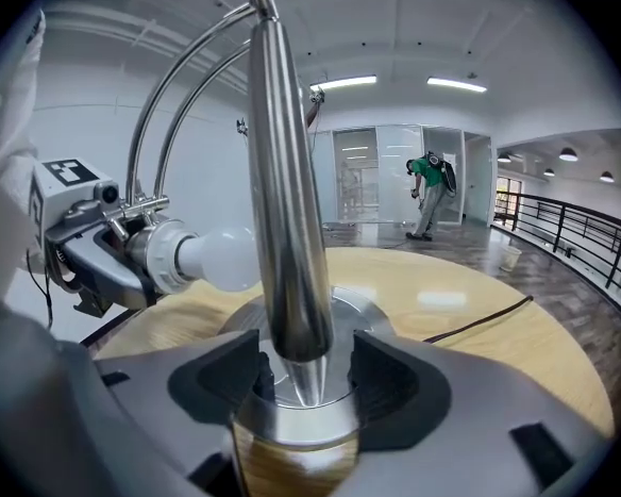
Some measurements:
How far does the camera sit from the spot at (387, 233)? Looks like 299 centimeters.
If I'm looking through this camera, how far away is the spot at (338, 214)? The spot at (338, 214) sits about 435 centimeters away.
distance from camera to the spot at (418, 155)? Roughly 318 centimeters from the viewpoint.
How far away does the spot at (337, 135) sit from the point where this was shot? Roughly 366 centimeters from the viewpoint.
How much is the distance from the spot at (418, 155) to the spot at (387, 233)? Around 223 centimeters, point to point.
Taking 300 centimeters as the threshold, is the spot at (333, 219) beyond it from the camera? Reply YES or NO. YES.
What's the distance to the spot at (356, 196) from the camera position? Close to 406 centimeters.
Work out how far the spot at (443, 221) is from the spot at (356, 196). About 236 centimeters.
